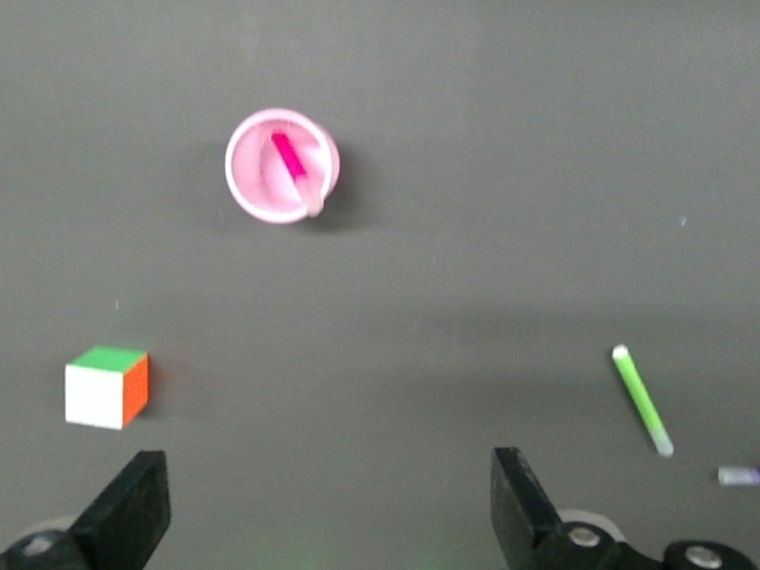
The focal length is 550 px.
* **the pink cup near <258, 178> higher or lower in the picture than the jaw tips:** higher
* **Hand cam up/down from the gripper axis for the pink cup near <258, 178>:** up
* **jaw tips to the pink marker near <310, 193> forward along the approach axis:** 323 mm
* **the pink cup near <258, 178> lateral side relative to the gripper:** left
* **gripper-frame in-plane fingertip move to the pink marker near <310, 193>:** 39 mm to the left / 107 mm up
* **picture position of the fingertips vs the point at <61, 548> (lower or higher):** higher
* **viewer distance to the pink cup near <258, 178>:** 530 mm
